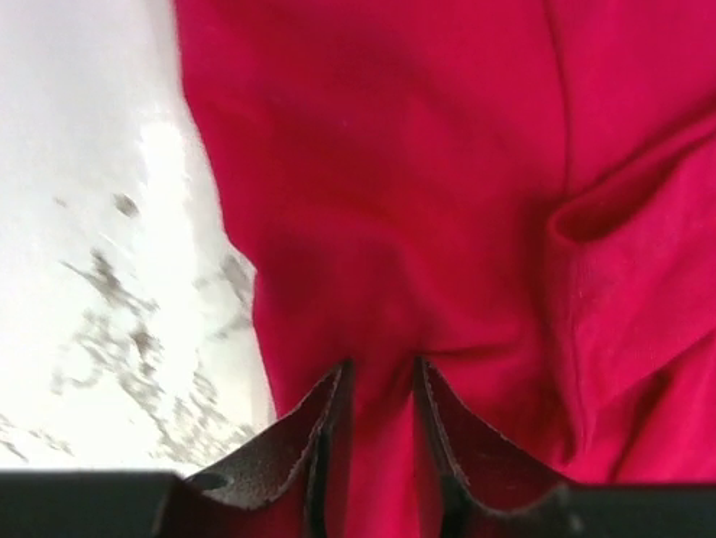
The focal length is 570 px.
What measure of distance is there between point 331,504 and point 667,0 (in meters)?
0.124

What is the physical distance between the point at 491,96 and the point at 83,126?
8.7cm

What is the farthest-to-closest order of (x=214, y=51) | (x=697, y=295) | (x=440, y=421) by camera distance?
(x=697, y=295) > (x=214, y=51) > (x=440, y=421)

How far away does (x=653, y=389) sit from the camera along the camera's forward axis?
15.9cm

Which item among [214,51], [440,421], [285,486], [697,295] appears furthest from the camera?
[697,295]

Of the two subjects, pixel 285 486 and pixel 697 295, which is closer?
pixel 285 486

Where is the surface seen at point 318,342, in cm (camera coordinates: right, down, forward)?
(-1.0, 1.9, 14.4)

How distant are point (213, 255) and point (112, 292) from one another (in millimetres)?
26

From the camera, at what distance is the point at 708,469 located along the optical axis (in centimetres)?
17.2

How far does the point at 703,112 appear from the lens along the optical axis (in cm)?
13.2

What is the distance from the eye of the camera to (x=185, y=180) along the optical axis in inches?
5.10

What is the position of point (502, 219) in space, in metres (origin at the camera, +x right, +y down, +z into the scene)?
(0.036, -0.012, 0.139)

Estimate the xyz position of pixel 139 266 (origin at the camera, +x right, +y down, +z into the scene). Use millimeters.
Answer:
(-51, 0, 136)

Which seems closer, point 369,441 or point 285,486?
point 285,486

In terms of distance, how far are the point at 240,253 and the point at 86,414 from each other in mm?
61

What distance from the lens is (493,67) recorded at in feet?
0.401

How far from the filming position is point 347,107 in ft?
0.407

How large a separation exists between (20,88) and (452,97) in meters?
0.089

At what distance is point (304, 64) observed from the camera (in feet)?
0.393

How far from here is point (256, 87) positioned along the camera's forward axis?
12.0cm

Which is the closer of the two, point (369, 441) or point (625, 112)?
point (625, 112)

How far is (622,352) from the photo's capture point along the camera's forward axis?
14.7cm

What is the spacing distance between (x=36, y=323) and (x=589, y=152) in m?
0.138
